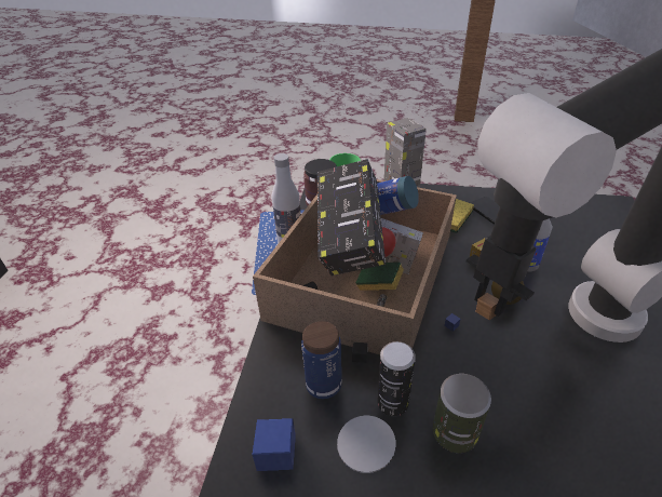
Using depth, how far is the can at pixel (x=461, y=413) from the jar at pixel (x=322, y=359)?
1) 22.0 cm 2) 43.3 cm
1

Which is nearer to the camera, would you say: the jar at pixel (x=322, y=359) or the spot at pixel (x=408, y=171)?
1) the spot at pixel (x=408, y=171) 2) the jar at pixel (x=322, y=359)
2

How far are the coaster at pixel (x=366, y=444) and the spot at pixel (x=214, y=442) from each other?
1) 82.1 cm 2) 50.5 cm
1

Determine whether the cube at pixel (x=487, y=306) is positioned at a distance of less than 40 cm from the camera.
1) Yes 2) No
2

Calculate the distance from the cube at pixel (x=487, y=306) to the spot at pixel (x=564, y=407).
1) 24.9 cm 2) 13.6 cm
1

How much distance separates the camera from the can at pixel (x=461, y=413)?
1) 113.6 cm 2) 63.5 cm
2

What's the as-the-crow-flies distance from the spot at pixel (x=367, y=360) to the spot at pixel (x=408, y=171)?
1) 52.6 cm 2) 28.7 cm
1

